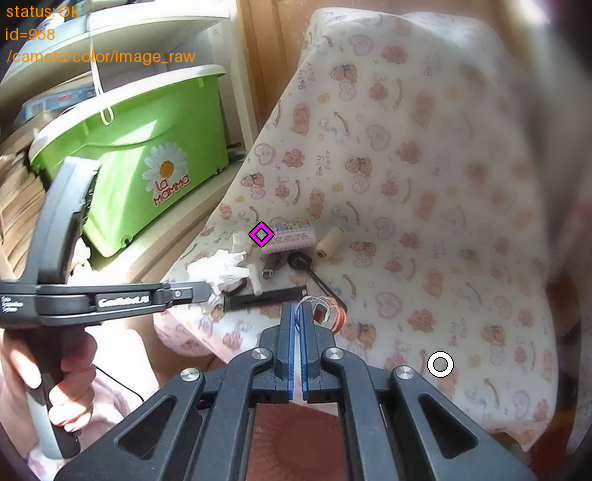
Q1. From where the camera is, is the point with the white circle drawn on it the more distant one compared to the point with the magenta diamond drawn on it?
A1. no

